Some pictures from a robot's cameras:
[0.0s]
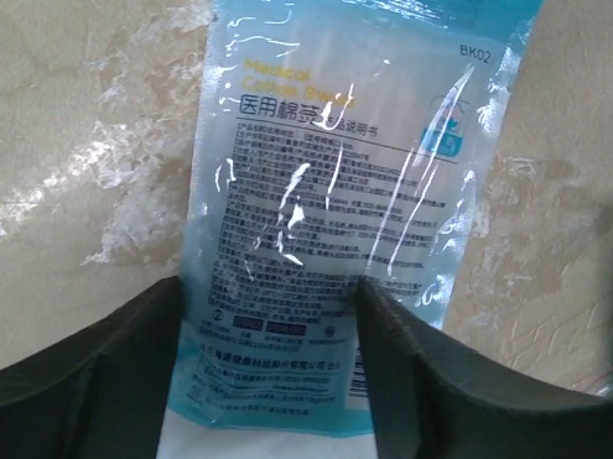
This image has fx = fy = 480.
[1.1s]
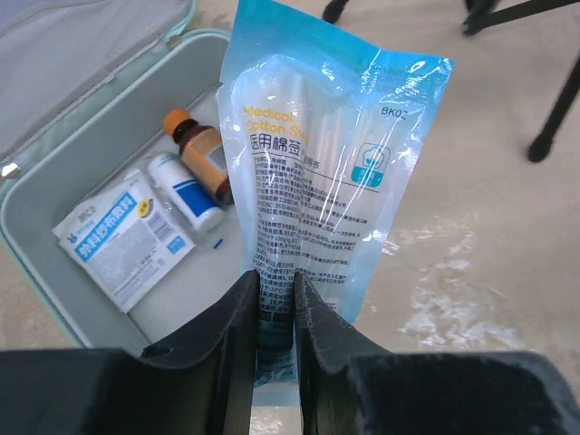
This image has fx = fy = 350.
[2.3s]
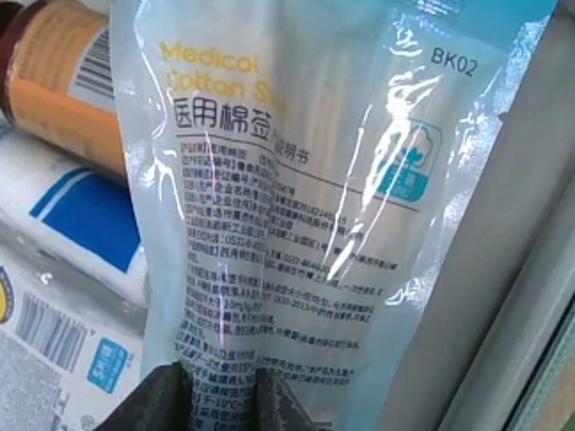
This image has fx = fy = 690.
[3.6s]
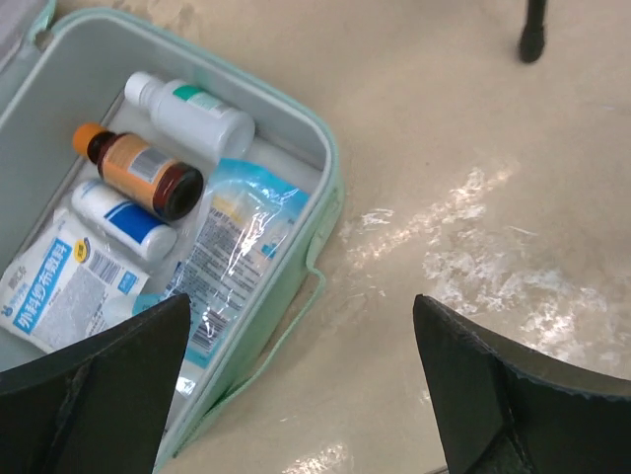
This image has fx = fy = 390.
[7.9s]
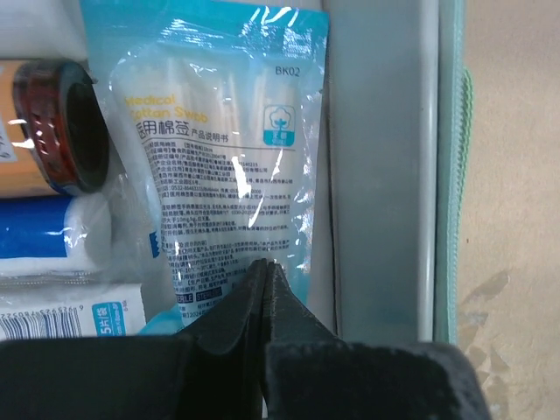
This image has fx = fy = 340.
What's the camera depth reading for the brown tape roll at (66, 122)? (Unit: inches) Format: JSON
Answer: {"answer_in": 4.0}
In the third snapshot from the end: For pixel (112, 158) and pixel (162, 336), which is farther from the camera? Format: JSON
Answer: {"answer": "pixel (112, 158)"}
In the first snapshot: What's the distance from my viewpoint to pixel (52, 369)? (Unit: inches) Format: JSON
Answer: {"answer_in": 3.2}
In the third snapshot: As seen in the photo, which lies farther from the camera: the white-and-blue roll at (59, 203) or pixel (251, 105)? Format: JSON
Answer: {"answer": "white-and-blue roll at (59, 203)"}
